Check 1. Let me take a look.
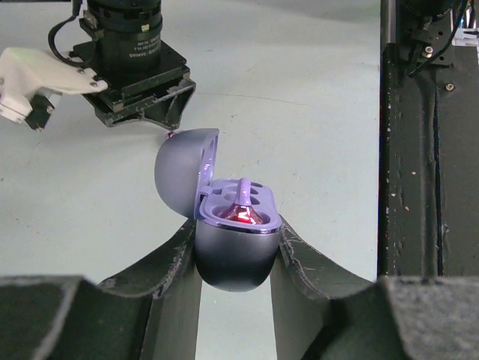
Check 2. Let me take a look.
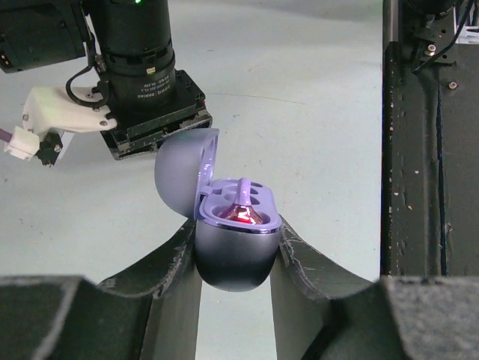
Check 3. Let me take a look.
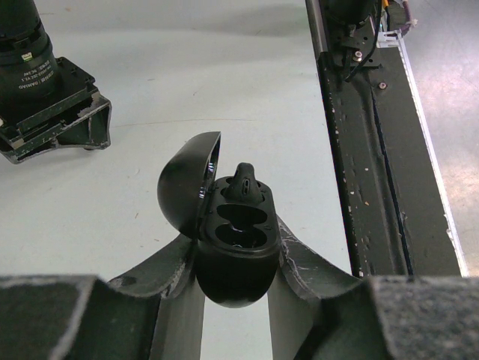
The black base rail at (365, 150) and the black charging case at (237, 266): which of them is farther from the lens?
The black base rail.

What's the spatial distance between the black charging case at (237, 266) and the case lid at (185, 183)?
2.8 cm.

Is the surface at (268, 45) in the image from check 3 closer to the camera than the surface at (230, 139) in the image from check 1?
No.

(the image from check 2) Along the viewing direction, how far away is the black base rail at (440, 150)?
38.3 cm.

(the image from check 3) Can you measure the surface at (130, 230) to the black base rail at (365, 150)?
30.5 cm.

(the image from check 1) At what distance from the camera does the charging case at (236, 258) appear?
10.0 cm.

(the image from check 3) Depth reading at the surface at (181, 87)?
43.5 cm.

